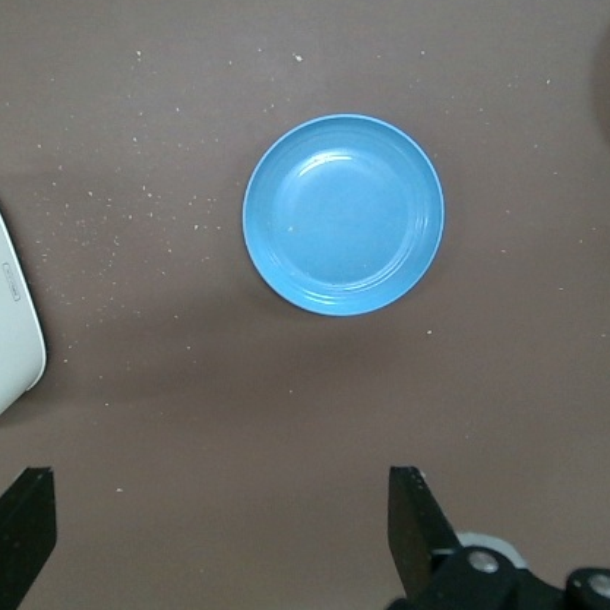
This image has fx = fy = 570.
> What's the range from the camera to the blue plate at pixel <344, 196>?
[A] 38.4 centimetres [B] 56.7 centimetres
B
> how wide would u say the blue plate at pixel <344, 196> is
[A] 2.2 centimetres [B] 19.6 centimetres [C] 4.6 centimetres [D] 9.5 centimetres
B
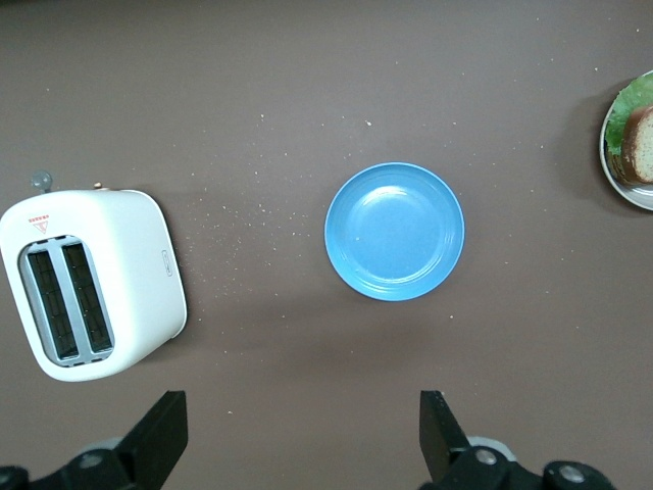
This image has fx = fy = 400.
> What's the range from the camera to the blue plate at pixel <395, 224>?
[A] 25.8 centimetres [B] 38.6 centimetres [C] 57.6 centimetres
C
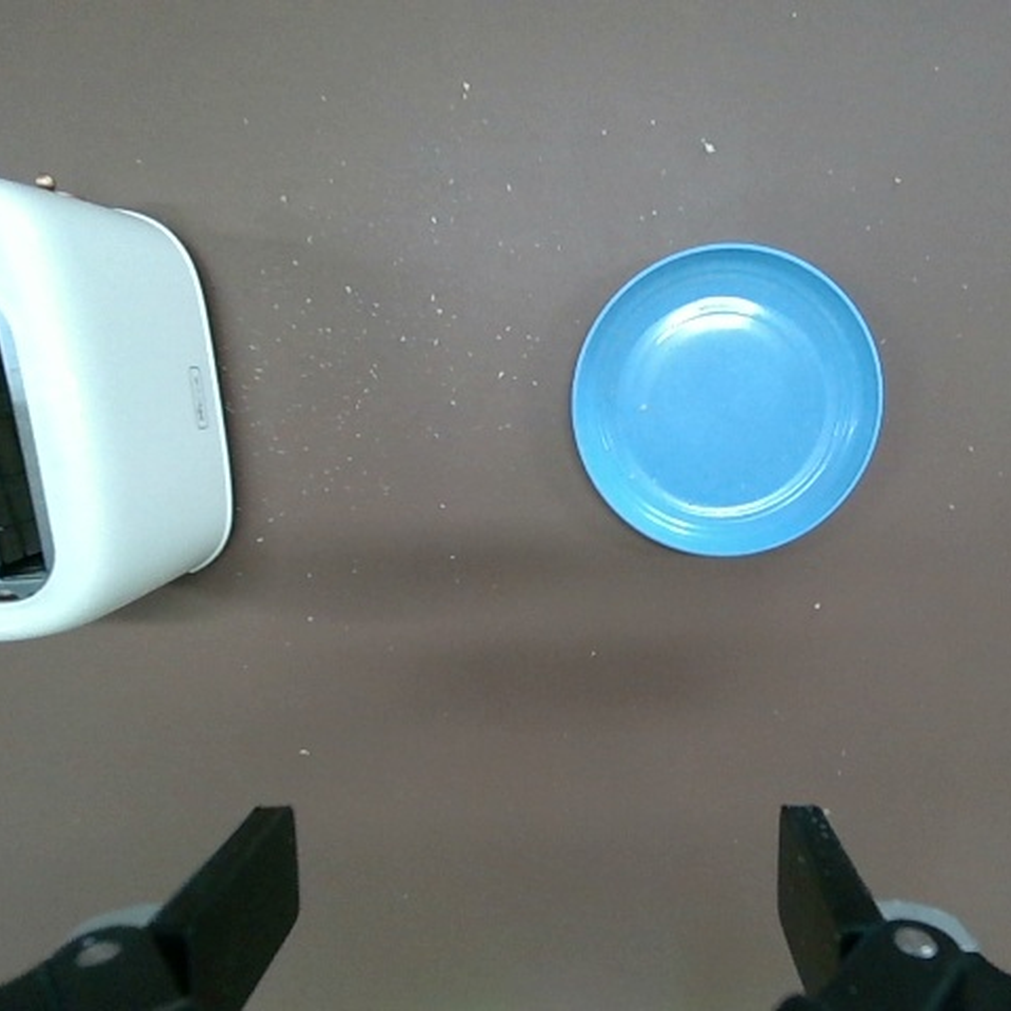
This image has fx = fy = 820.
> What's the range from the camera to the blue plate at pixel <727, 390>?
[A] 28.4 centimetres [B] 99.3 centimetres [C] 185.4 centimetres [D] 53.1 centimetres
D
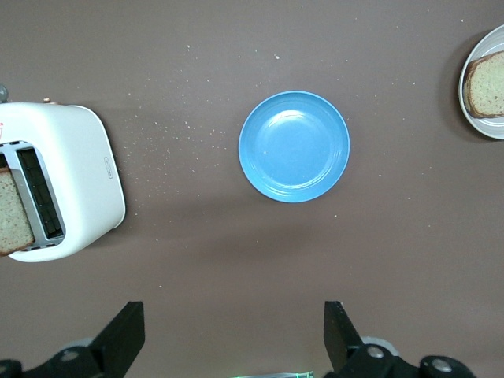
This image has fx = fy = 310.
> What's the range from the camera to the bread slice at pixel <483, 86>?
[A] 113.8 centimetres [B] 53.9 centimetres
B
